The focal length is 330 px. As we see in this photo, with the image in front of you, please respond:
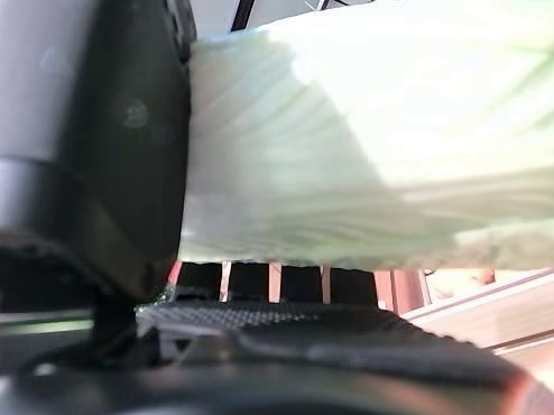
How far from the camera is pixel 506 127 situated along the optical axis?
0.264 feet

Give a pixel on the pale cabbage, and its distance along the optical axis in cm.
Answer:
[409, 127], 8.4 cm

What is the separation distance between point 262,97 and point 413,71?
0.038 m

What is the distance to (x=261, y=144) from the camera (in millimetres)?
83

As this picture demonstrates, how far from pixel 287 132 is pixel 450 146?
39mm

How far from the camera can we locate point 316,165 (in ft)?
0.275

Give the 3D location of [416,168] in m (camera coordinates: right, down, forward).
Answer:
(0.034, -0.009, 0.083)

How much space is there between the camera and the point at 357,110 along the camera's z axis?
85 millimetres

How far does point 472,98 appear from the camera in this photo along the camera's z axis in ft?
0.268

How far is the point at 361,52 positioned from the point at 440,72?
2.0 cm

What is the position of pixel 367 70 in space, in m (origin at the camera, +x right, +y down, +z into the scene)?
(0.023, -0.035, 0.085)

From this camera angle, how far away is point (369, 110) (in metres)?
0.085

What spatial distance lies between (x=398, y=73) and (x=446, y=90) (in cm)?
1.2

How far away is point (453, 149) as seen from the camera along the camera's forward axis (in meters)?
0.083

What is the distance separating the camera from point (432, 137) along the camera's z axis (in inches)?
3.28
